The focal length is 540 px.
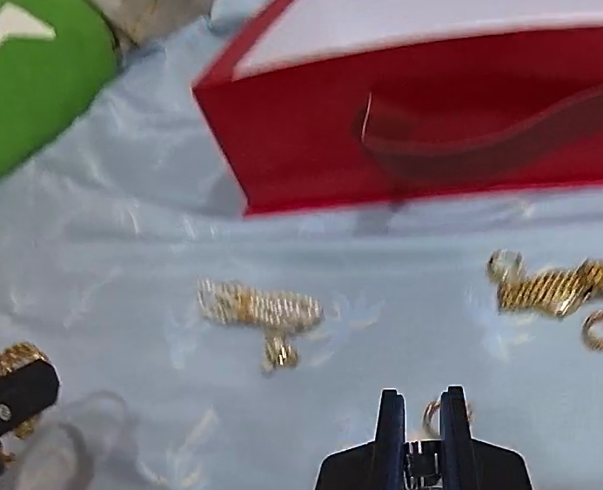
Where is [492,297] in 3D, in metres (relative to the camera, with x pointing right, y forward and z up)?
(0.082, 0.222, -0.022)

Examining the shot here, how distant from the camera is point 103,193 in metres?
0.453

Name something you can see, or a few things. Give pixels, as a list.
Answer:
- silver chain [421,466]

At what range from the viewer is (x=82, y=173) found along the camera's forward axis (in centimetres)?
50.9

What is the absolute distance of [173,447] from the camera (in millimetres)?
225

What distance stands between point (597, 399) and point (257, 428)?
0.448 ft

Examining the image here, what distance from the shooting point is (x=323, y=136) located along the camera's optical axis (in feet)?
0.936

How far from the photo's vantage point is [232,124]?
0.296m

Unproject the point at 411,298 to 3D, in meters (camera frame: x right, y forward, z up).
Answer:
(0.049, 0.239, -0.024)

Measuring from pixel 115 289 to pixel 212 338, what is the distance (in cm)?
10.3

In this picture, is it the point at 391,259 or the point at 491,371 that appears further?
the point at 391,259

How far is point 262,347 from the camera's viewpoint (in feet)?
0.822

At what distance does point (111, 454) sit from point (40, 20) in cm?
63.1

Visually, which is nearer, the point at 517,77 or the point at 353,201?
the point at 517,77

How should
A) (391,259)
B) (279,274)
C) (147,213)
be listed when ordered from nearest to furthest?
(391,259)
(279,274)
(147,213)

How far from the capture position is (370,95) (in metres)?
0.258

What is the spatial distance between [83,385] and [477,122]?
0.252m

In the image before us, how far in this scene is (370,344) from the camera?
22.8 cm
